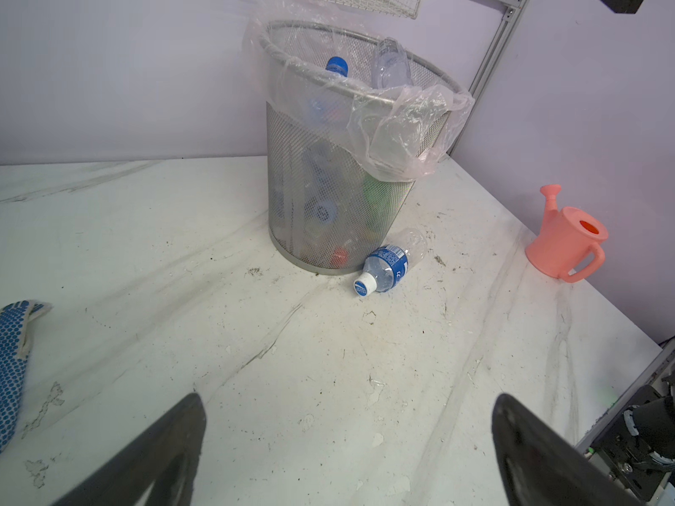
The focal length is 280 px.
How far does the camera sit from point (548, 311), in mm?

It's 541 mm away.

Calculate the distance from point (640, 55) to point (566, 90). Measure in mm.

Just about 132 mm.

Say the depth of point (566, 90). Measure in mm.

The depth is 662 mm.

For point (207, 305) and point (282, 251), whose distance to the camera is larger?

I think point (282, 251).

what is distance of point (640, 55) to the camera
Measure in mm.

I'd say 543 mm.

